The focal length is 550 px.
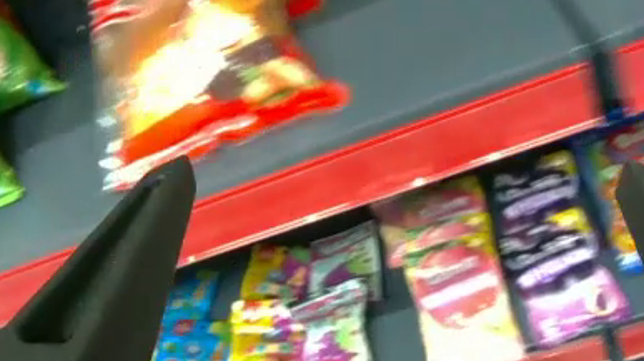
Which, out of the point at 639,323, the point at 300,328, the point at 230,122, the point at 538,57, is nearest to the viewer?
the point at 538,57

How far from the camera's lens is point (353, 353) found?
68.0 centimetres

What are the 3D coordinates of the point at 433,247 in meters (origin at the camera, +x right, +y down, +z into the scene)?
(0.146, 0.087, 0.701)

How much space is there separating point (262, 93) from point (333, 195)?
0.276 ft

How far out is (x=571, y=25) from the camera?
32.2 centimetres

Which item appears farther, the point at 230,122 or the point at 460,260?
the point at 460,260

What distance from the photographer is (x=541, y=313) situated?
618 millimetres

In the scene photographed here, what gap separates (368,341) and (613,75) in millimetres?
494

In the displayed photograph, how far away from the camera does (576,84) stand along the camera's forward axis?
12.07 inches

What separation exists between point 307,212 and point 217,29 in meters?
0.132

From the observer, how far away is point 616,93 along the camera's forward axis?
308 millimetres

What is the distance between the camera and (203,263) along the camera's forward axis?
902 mm

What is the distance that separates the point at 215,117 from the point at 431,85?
147 mm

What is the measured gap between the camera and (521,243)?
26.75 inches

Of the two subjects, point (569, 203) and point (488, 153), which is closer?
point (488, 153)

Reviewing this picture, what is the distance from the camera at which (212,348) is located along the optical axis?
2.595 feet

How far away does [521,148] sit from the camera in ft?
1.065

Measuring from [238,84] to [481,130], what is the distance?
0.160 meters

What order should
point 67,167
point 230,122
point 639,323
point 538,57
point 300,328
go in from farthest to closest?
point 300,328
point 639,323
point 67,167
point 230,122
point 538,57

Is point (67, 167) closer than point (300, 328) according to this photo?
Yes

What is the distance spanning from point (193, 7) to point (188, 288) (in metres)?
0.587

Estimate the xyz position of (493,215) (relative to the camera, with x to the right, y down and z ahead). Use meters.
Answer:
(0.232, 0.048, 0.723)

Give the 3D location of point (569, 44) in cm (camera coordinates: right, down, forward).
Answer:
(14.5, -8.0, 31.2)
